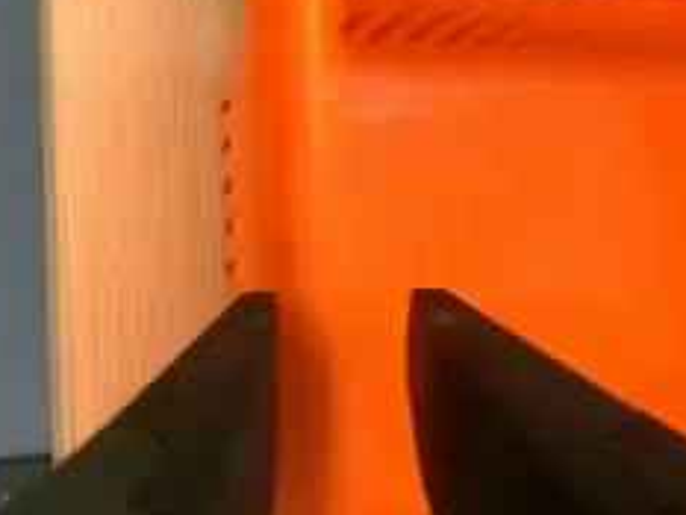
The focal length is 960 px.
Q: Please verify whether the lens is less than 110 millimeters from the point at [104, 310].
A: no
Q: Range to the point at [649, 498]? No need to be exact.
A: Estimated at 65 millimeters.
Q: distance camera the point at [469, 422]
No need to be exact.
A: Roughly 86 millimeters.
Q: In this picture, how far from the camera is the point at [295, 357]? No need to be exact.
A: Roughly 106 millimeters.
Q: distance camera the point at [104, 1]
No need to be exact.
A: The camera is 169 millimeters from the point at [104, 1].
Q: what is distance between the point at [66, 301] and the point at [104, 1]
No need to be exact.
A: Around 55 millimeters.
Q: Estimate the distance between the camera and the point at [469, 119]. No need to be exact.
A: Depth: 166 millimeters.
